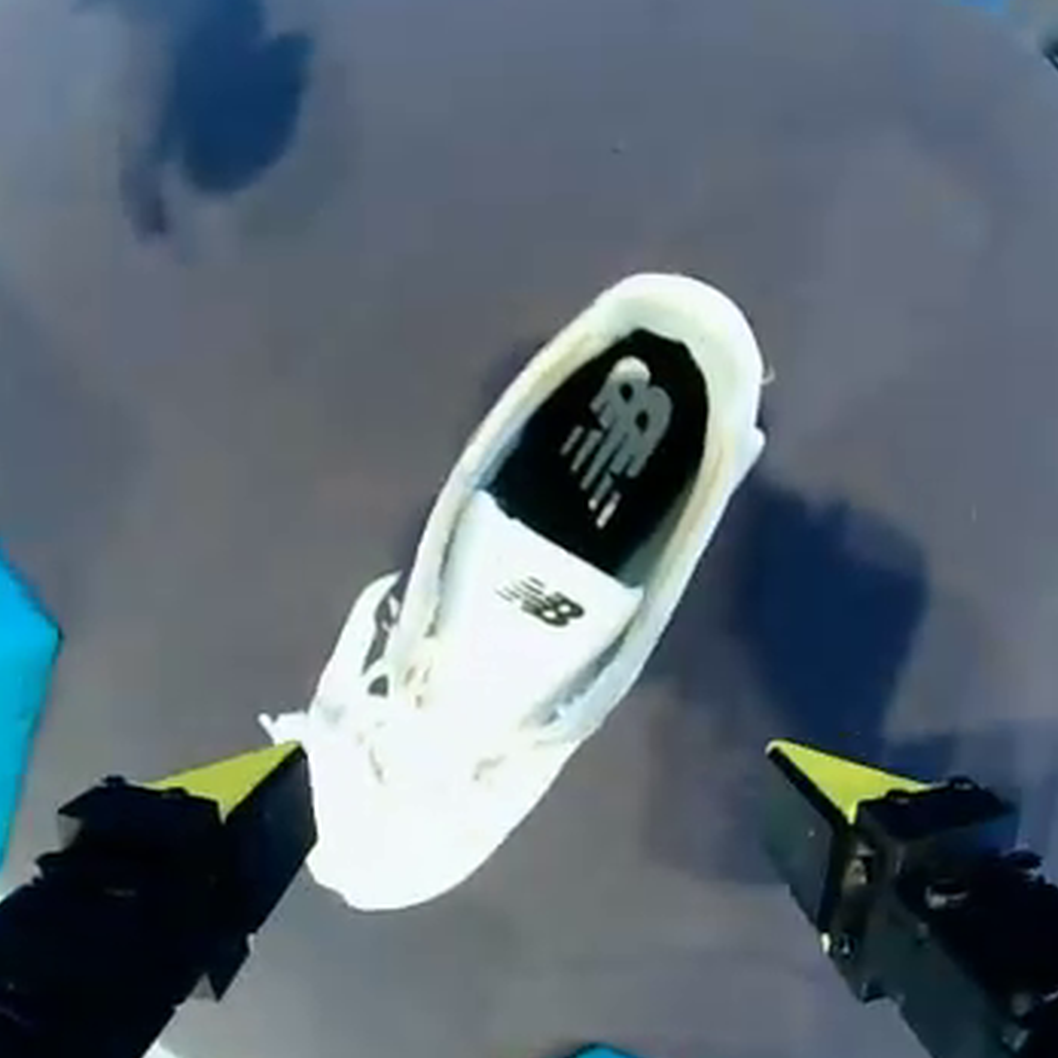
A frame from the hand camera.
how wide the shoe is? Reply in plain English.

0.077 m wide.

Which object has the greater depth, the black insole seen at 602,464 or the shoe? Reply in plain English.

The black insole, it's more distant.

